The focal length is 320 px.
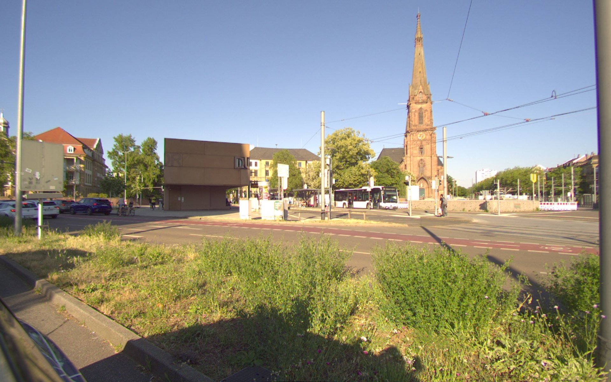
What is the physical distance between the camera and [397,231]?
576 inches

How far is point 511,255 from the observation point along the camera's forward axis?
848cm

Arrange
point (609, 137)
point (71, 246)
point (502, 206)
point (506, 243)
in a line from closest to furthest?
point (609, 137)
point (71, 246)
point (506, 243)
point (502, 206)

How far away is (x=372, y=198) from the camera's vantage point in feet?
129

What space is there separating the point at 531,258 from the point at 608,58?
282 inches

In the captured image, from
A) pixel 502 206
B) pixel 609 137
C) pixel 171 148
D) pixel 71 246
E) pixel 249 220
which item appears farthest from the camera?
pixel 502 206

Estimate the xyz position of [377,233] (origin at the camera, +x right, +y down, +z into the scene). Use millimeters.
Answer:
(3291, 1815, 13668)

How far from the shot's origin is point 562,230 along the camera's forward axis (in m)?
15.3

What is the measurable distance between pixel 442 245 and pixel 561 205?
41.8 m

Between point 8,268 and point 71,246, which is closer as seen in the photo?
point 8,268

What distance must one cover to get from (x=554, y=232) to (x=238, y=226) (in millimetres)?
15141

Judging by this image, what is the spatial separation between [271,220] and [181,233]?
754 cm

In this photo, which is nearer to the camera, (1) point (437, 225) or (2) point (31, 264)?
(2) point (31, 264)

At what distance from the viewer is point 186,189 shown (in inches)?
1465

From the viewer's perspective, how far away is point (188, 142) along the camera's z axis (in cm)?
3408

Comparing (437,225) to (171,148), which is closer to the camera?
(437,225)

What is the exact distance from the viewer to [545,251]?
9.13 metres

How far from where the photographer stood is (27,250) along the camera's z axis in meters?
8.26

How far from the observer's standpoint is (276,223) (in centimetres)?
1815

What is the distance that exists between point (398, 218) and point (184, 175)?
22.2m

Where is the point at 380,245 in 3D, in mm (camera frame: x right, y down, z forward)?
(2606, 1764, 10414)

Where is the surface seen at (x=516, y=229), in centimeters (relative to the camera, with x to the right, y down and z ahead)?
(1109, 196, 1637)

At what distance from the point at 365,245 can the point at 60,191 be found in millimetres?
10668
